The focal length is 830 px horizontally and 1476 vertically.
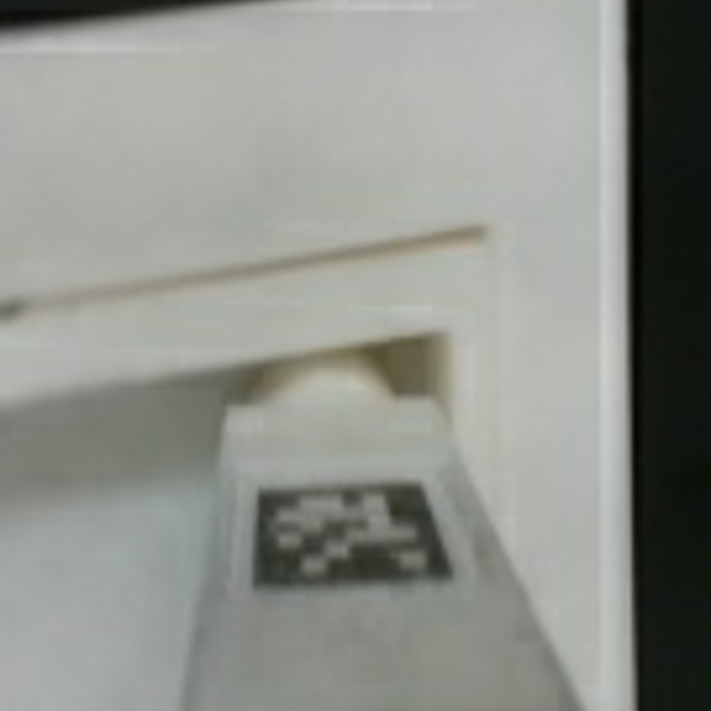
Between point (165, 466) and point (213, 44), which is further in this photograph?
point (165, 466)

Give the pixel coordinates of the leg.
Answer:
[360,634]

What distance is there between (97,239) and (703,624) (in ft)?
0.390

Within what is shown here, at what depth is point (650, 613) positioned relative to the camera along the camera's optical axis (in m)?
0.161

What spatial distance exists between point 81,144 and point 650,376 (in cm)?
10.3

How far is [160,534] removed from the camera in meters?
0.149

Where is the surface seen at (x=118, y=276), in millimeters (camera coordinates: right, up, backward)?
(-34, 6, -119)

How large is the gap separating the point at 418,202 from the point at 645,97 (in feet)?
0.178

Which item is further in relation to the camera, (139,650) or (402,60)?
(139,650)

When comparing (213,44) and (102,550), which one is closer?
(213,44)

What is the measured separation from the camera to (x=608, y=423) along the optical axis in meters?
0.126

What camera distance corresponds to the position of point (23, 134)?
11.6cm

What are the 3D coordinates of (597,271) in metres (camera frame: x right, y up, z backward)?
(0.035, 0.007, -0.124)

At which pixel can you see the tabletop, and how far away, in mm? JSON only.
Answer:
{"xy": [86, 239], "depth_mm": 118}

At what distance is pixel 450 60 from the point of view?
0.392 ft

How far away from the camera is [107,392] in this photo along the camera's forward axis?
146mm

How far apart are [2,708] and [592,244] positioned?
11.3 cm

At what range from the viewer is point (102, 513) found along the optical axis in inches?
5.81

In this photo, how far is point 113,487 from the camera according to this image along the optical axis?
0.483 feet
